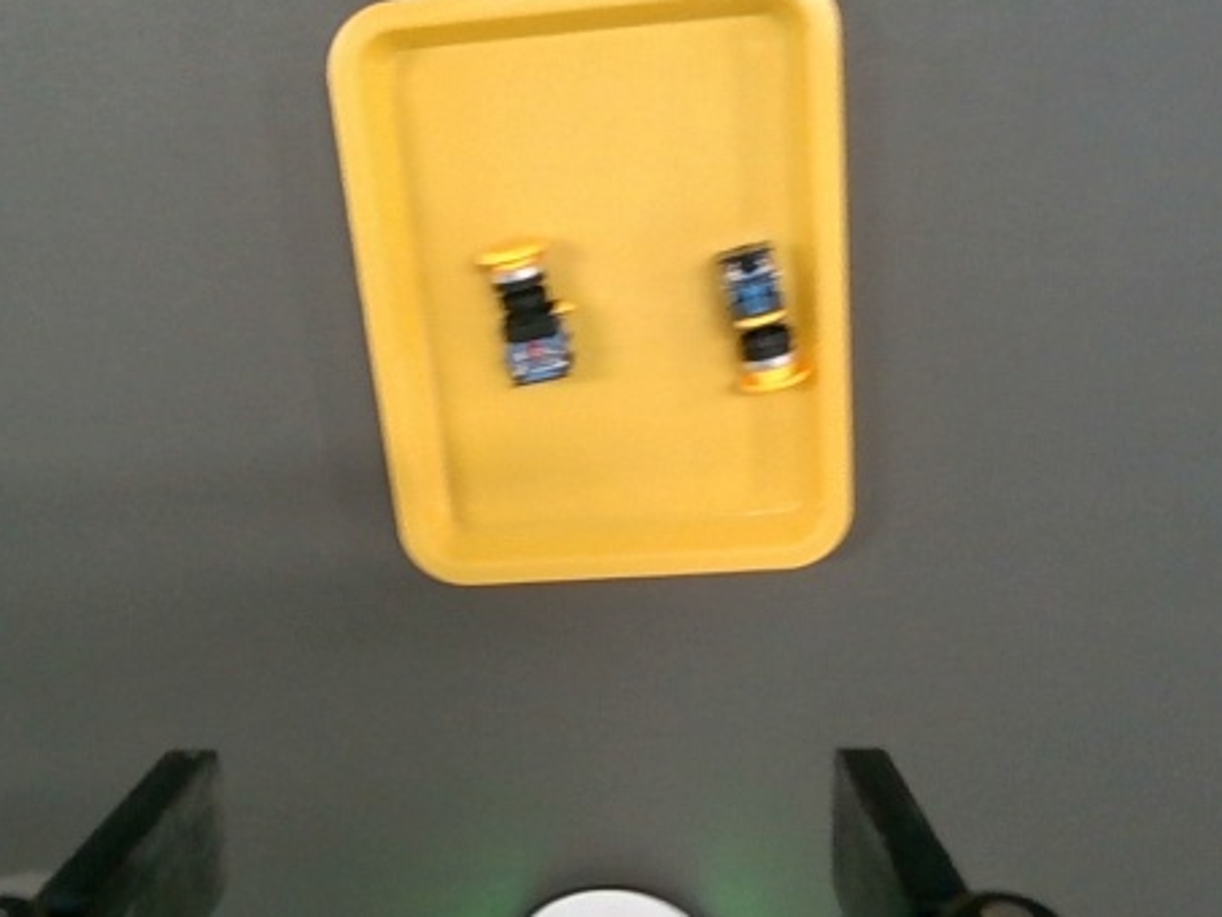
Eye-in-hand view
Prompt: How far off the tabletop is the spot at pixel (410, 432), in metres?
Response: 0.018 metres.

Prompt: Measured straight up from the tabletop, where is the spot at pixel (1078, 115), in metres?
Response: 0.000 metres.

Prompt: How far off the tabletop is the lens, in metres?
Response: 0.600 metres.

